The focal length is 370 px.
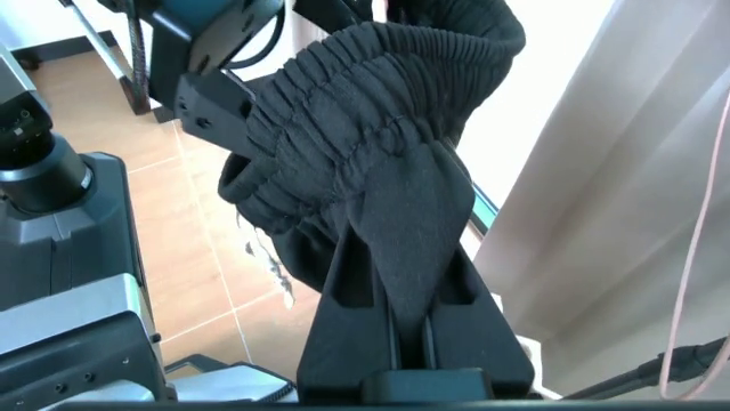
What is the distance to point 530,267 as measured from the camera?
1.029 metres

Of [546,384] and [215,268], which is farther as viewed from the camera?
[215,268]

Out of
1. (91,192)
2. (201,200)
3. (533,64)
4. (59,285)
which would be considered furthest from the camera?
(201,200)

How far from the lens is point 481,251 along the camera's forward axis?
1111 mm

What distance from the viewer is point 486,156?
56.16 inches

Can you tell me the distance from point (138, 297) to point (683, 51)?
82.3 cm

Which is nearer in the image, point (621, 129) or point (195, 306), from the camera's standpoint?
point (621, 129)

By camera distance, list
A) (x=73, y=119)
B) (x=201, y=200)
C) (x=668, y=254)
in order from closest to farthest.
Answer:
1. (x=668, y=254)
2. (x=201, y=200)
3. (x=73, y=119)

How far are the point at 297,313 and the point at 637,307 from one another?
94.9 cm

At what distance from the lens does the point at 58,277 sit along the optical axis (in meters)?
0.423

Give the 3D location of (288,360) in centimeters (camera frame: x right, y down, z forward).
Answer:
(-23.6, 49.2, 116.5)

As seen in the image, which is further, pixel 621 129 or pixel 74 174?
pixel 621 129

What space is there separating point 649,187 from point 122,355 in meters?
0.802

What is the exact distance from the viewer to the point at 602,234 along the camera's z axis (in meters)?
0.729

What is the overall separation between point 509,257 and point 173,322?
1.100 metres

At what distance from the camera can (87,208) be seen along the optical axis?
0.474 metres

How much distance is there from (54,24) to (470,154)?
2.343m

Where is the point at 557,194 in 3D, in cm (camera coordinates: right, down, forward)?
(44.6, -2.5, 83.5)

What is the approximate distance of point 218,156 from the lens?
167.4 cm

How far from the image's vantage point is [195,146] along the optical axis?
5.621 ft

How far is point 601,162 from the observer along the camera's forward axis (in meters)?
0.733

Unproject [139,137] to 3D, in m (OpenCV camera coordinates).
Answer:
(-1.062, -0.325, 1.742)

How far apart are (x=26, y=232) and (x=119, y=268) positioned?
0.129 metres
